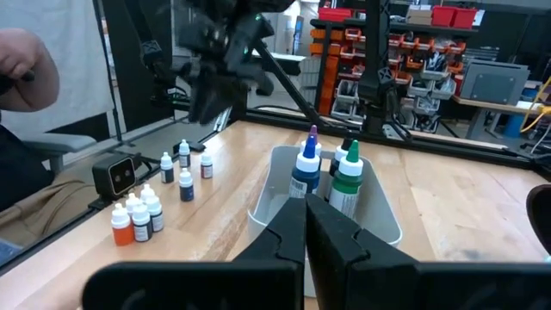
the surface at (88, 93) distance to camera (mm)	2085
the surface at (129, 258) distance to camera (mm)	292
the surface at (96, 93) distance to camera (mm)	2149
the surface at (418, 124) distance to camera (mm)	2107
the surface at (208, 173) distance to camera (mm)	458
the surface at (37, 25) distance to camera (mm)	1668
